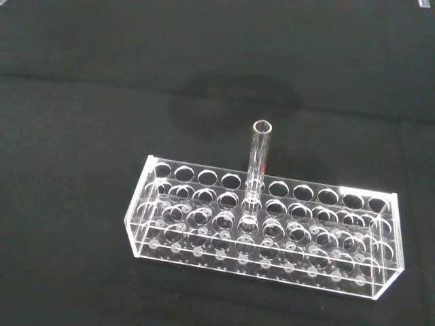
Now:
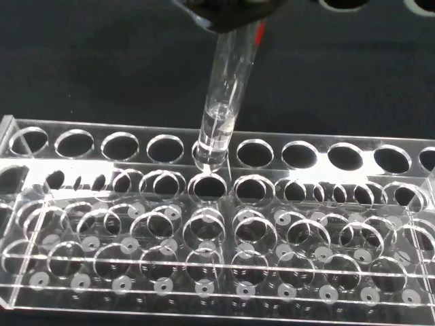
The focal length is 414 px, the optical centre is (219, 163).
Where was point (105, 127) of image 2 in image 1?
[199, 166]
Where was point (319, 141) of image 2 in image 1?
[314, 186]
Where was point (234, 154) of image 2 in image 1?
[267, 188]
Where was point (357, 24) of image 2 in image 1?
[370, 99]
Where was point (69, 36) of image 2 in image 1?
[174, 94]
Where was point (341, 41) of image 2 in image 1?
[355, 111]
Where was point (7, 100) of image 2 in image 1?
[137, 135]
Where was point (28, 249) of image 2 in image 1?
[155, 225]
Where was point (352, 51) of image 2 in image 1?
[361, 120]
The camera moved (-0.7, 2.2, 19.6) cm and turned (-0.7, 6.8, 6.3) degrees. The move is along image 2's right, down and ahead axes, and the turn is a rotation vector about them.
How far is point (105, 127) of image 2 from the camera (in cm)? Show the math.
Match in image 1: (199, 166)
Lens distortion: small
Without the rotation = (199, 166) rotated by (0.7, -6.8, -6.3) degrees = (150, 166)
Shift in x = 150 - 105 = 45 px
Pixels from centre = 150 - 219 = -69 px
Depth = (focal length · move right - pixels from centre · move ahead) / shift = (414 · (-0.7) - (-69) · 19.6) / 45 = (-289.8 - (-1352.4)) / 45 = 1062.6 / 45 = 23.6 cm
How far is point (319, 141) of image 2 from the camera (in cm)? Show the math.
Match in image 1: (314, 186)
Lens distortion: small
Without the rotation = (314, 186) rotated by (0.7, -6.8, -6.3) degrees = (265, 173)
Shift in x = 265 - 319 = -54 px
Pixels from centre = 265 - 219 = 46 px
Depth = (focal length · move right - pixels from centre · move ahead) / shift = (414 · (-0.7) - 46 · 19.6) / (-54) = (-289.8 - 901.6) / (-54) = -1191.4 / (-54) = 22.1 cm
